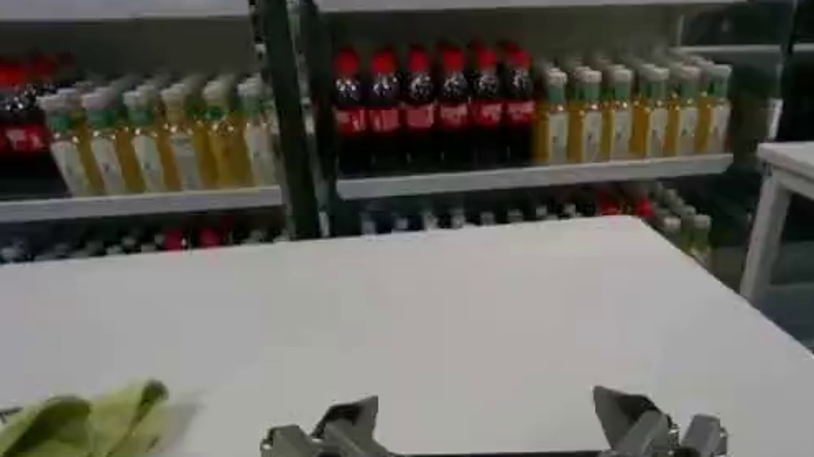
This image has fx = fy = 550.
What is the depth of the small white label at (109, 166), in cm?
104.2
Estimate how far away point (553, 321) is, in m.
0.501
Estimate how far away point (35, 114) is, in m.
1.037
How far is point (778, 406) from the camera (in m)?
0.389
